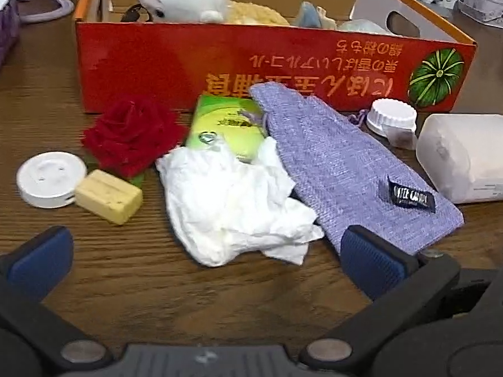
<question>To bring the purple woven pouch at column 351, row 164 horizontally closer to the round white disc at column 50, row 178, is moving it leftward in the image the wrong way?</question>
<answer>no</answer>
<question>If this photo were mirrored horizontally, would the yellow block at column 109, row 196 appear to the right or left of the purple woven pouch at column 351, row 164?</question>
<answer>right</answer>
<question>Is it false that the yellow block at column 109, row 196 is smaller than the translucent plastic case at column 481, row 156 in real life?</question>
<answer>no</answer>
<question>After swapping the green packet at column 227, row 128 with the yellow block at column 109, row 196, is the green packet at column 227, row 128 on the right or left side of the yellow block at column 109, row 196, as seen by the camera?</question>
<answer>left</answer>
